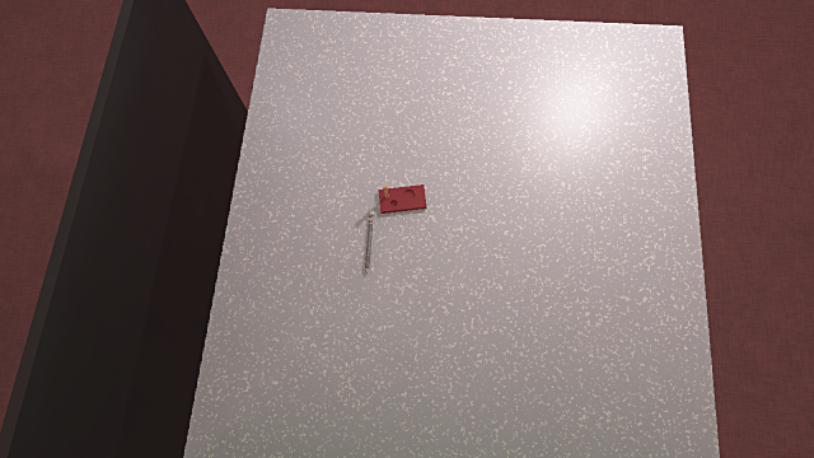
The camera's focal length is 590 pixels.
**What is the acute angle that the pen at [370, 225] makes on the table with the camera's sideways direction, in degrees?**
87°

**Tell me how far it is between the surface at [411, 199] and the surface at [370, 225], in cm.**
9cm

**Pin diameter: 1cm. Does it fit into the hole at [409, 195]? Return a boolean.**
True

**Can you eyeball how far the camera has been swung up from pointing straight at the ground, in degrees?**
19°

